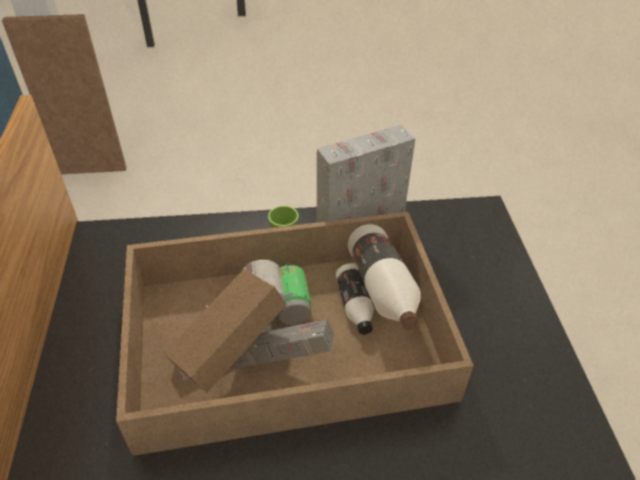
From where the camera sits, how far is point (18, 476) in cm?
101.6

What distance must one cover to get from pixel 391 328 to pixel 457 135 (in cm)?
226.5

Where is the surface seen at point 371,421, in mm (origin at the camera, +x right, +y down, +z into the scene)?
(94, 330, 1094)

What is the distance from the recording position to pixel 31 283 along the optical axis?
3.828 ft

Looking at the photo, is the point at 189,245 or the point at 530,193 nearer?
the point at 189,245

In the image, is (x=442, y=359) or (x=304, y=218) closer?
(x=442, y=359)

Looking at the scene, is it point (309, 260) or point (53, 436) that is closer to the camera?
point (53, 436)

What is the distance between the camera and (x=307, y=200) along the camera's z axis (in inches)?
114.01

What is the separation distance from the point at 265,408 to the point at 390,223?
50.4 centimetres

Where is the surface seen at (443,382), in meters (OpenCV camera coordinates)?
(0.218, 0.252, 1.062)

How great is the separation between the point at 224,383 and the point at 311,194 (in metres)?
1.857

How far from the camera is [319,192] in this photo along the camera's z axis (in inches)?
50.71

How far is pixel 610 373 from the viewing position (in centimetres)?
222.6

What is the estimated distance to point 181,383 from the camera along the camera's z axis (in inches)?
44.97

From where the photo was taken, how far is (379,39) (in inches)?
160.10

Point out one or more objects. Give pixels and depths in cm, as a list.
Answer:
- box [225,329]: 103.4 cm

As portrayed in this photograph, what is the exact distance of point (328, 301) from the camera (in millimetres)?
1287

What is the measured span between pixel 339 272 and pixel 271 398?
369 millimetres
